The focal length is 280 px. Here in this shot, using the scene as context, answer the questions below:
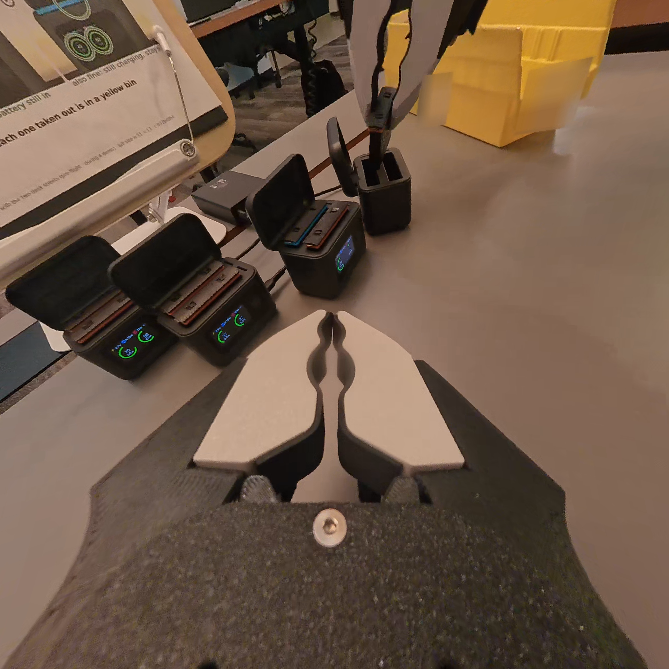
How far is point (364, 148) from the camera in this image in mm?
414

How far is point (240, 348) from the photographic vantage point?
23.3 cm

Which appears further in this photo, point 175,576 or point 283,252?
point 283,252

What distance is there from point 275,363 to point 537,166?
366 mm

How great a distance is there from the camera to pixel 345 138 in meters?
0.452

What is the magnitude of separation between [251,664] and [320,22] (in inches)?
265.69

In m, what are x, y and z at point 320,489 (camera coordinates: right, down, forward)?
(-0.008, 0.091, 0.164)

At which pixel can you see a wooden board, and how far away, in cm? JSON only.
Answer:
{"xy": [217, 141], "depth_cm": 27.1}

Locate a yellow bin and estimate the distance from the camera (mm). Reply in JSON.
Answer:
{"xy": [507, 72], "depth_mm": 278}

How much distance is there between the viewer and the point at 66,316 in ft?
0.750

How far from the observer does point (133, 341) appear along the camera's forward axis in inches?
8.98

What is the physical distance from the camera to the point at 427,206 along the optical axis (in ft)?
0.987

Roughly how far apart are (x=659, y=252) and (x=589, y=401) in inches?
5.66

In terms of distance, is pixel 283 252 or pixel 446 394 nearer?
pixel 446 394

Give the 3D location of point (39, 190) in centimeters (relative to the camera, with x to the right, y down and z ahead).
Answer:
(-21.5, -10.5, 20.5)

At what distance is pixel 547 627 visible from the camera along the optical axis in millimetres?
39

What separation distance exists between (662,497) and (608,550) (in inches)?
1.47

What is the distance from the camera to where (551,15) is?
0.998ft

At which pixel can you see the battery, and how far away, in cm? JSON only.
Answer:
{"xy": [376, 145], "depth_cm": 23.7}

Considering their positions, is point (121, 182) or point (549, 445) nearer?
point (549, 445)
